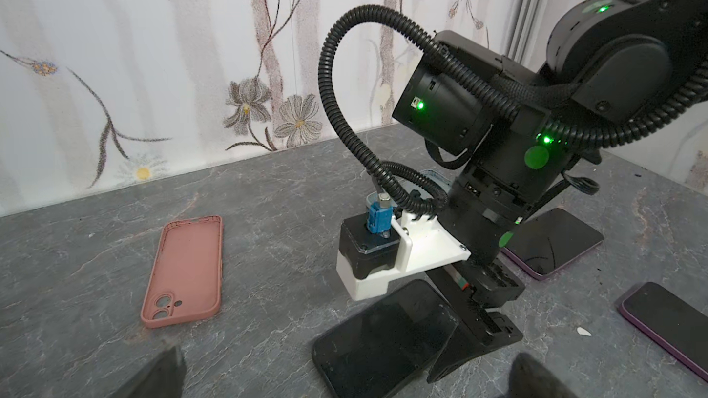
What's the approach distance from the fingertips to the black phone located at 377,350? approx. 14.6 centimetres
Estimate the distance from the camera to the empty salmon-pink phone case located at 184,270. approx. 38.3 centimetres
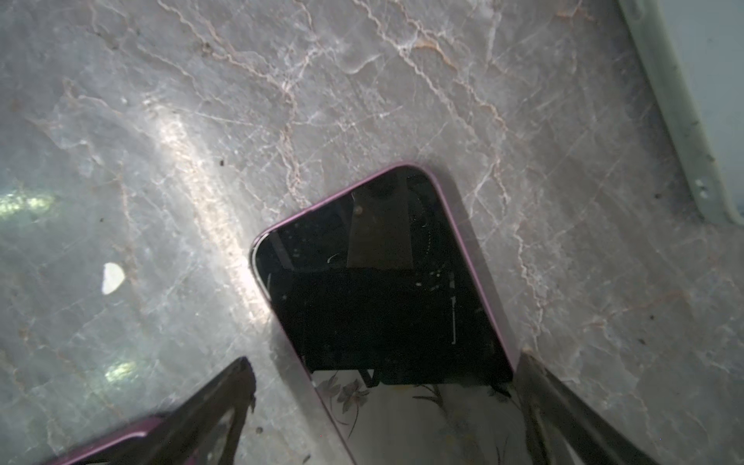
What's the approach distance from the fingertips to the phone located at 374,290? approx. 1.9 centimetres
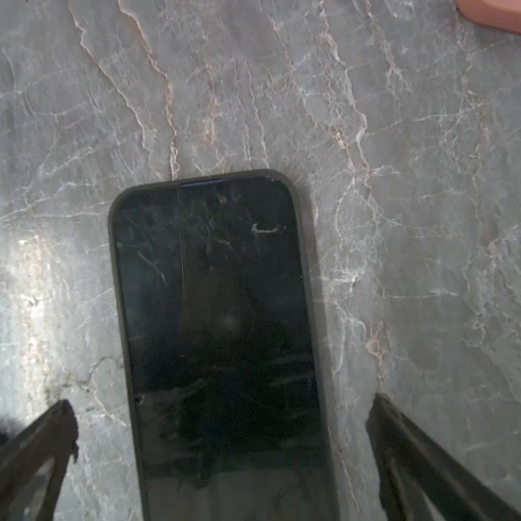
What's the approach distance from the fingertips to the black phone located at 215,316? approx. 2.9 centimetres
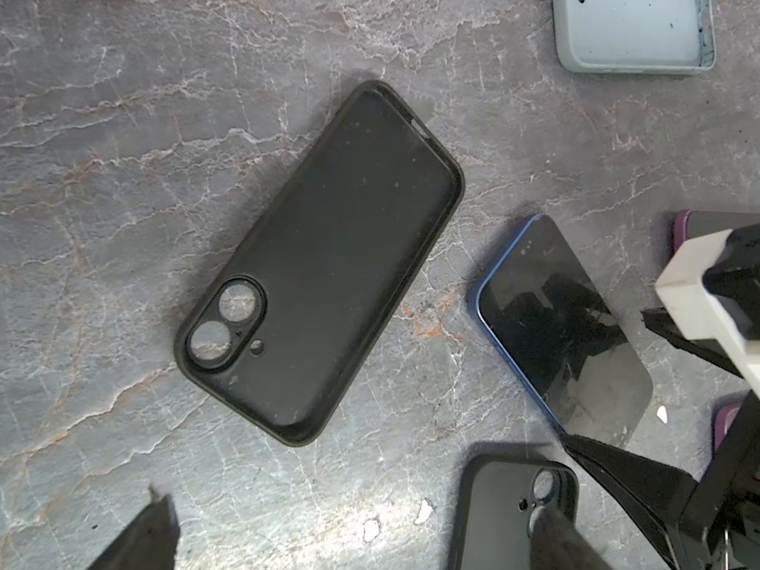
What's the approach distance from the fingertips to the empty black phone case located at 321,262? approx. 13.1 centimetres
